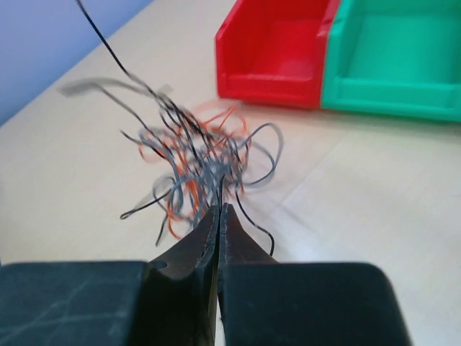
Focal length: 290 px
Q1. To turn away from the green open-fronted plastic bin at pixel x=392, y=63, should the wrist camera pan left or right?
A1. left

Q2. Which of the image's two halves, right or left, should you print if you want the part of the green open-fronted plastic bin at pixel x=392, y=63 in the print?
A2. right

